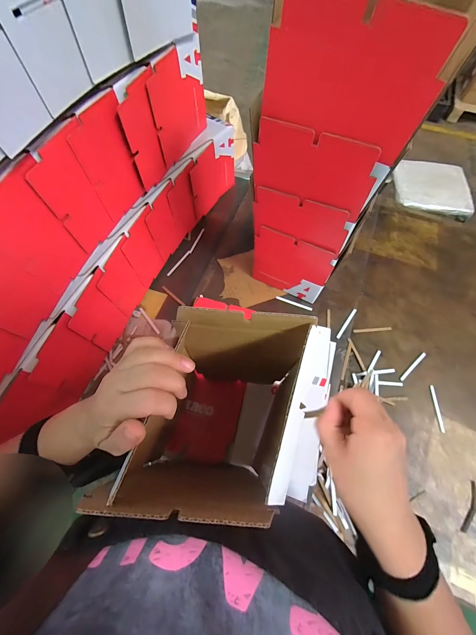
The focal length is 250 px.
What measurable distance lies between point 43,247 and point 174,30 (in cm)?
43.0

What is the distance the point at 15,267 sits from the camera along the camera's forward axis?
0.349 m

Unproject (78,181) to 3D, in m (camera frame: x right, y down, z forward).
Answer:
(-0.248, -0.211, 0.393)

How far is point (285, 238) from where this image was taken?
491 millimetres

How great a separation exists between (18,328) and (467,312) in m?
0.931

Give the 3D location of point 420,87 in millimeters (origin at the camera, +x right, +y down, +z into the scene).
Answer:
(168, -211, 233)

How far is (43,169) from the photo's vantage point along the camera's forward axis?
1.120ft

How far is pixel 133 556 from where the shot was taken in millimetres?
170

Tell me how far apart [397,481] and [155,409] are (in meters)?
0.207

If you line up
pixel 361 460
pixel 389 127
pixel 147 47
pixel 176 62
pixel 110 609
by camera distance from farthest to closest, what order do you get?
pixel 176 62 → pixel 147 47 → pixel 389 127 → pixel 361 460 → pixel 110 609

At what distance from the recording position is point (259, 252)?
0.562 metres

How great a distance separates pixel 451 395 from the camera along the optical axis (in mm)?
552

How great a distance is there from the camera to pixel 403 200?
1.061 m

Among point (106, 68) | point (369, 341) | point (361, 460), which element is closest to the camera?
point (361, 460)

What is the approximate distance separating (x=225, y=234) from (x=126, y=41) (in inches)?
17.24

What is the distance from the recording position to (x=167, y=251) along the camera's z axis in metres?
0.667

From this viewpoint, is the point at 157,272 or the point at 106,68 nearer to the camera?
the point at 106,68

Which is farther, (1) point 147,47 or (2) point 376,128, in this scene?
(1) point 147,47

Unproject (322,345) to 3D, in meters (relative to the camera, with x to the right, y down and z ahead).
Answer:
(0.192, 0.065, 0.576)

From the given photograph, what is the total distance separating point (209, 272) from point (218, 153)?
1.033 feet

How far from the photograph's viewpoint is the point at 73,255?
436 millimetres

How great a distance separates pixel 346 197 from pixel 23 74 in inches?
15.96
